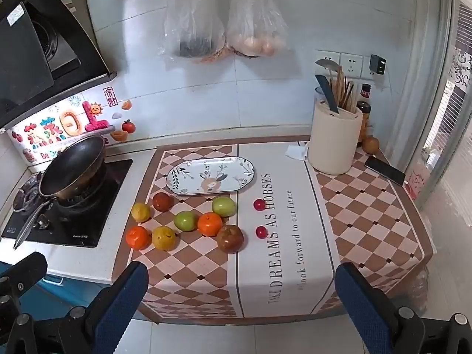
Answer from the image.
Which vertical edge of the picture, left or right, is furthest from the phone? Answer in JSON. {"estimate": "left"}
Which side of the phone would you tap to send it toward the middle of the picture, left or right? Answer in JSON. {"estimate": "right"}
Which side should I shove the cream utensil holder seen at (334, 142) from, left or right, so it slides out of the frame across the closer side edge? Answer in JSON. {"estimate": "left"}
